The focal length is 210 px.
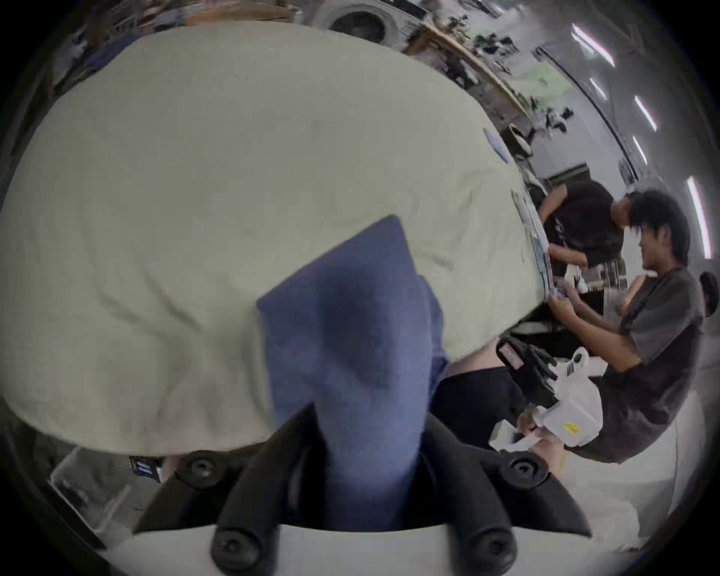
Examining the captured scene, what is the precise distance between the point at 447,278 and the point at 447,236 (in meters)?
0.082

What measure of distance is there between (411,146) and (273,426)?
515 mm

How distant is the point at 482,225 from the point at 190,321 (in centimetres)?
55.7

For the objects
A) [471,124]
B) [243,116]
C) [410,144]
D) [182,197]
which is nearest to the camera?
[182,197]

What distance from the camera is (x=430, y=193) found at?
0.360 metres

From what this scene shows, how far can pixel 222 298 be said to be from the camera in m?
0.189

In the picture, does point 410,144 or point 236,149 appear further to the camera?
point 410,144

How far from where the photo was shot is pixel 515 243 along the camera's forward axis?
516mm

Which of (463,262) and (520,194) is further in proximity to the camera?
(520,194)

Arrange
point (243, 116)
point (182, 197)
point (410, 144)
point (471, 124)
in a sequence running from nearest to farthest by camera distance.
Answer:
point (182, 197)
point (243, 116)
point (410, 144)
point (471, 124)

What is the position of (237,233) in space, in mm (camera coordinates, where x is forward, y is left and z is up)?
(205, 134, 60)

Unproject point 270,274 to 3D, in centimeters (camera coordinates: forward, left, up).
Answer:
(21.4, 9.6, 1.5)

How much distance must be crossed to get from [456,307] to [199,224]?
388mm

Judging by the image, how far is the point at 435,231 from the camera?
0.345m

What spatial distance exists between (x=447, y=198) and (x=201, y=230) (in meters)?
0.419

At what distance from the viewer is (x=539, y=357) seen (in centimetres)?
22.0

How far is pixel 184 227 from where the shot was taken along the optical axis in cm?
17.6

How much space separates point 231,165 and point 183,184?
6.5 cm

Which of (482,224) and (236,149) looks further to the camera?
(482,224)

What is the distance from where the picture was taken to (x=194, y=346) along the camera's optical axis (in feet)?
0.552

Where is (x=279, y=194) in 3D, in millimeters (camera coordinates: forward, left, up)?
(233, 98, 115)

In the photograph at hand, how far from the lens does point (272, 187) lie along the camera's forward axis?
9.02 inches

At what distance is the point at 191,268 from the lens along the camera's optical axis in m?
0.176
